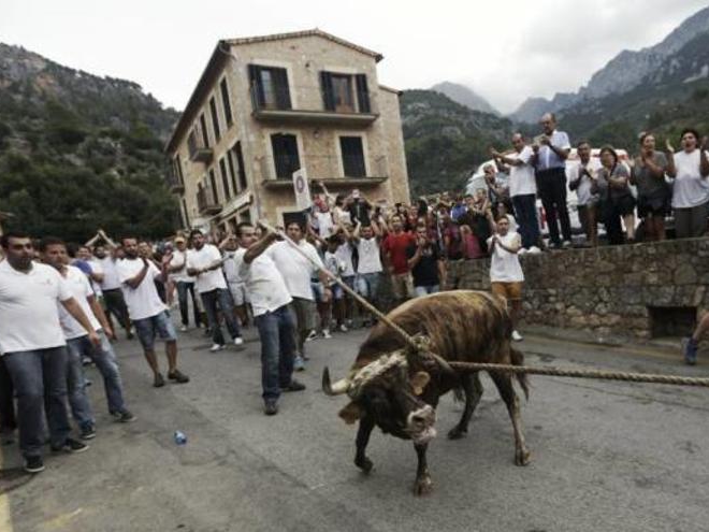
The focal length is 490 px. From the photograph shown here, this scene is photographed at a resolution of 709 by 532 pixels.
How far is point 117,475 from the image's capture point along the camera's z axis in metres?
3.98

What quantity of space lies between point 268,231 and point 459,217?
223 inches

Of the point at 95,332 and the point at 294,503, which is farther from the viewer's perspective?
the point at 95,332

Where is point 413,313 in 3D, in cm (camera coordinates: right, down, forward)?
(44, 35, 364)

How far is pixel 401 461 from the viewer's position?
3813 millimetres

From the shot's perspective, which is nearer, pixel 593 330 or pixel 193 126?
pixel 593 330

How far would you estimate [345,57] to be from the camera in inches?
973

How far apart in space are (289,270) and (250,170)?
17.7 meters

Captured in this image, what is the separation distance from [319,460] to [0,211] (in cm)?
4740

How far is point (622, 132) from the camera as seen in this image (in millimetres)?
46694

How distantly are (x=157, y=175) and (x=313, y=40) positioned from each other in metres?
42.2

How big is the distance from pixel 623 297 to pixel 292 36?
21.3m

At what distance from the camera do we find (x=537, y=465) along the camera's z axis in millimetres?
3499

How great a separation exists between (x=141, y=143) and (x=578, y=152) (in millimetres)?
67884

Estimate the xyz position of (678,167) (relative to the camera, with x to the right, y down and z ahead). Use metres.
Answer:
(4.45, -1.36, 6.63)

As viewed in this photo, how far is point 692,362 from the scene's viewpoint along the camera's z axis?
5491 millimetres

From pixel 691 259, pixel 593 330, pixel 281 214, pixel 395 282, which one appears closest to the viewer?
pixel 691 259

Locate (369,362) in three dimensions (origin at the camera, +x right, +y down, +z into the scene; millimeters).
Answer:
(100, 663, 3339)

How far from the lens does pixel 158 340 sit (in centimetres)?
1017

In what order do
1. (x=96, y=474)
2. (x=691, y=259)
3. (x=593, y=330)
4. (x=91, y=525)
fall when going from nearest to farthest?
(x=91, y=525), (x=96, y=474), (x=691, y=259), (x=593, y=330)

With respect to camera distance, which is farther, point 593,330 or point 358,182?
point 358,182

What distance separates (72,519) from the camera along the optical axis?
11.0 feet

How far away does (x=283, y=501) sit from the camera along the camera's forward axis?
10.8 feet
